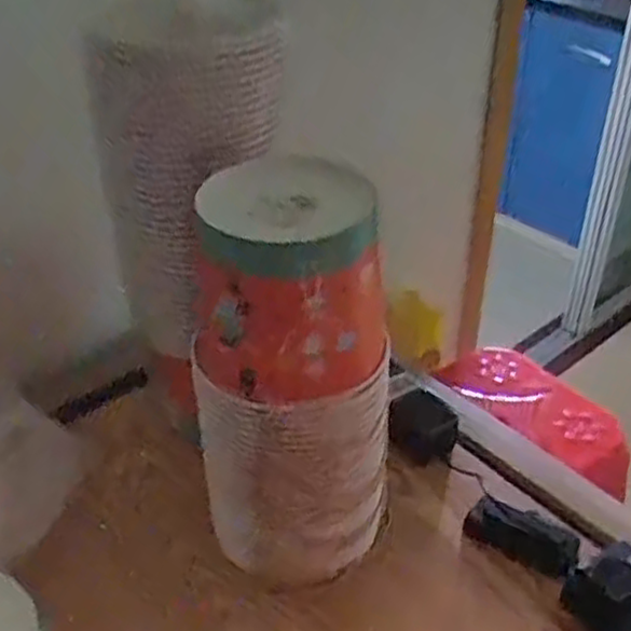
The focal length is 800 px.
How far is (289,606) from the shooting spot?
71.7 cm

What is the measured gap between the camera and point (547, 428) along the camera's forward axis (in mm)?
1158

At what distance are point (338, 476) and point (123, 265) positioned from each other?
30.5 centimetres

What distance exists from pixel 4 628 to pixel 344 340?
0.294 m

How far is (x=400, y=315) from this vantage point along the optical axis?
64.36 inches

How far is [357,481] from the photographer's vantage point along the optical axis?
2.292 ft

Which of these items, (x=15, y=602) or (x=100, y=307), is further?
(x=100, y=307)

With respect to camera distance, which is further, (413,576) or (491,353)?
(491,353)

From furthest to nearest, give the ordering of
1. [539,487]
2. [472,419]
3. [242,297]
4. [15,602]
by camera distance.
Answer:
[472,419], [539,487], [242,297], [15,602]

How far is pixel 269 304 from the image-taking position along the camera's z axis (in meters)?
0.578

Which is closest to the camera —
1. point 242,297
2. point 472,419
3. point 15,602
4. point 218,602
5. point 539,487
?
point 15,602

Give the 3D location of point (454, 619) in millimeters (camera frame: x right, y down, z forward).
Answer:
(128, 280, 718)

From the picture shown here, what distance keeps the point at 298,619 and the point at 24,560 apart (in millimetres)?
263

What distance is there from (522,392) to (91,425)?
2.086 ft

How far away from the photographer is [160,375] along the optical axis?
842mm

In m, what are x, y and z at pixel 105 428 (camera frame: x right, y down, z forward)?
(-0.222, 0.120, 0.860)

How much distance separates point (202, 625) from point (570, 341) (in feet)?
5.774

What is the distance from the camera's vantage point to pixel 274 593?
72.6 centimetres

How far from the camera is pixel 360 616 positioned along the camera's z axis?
716mm

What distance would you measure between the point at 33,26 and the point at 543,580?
746mm

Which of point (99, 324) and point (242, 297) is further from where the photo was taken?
point (99, 324)

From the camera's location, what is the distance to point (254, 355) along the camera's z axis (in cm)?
60.9

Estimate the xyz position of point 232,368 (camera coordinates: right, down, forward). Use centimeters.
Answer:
(-6.3, 4.1, 62.0)
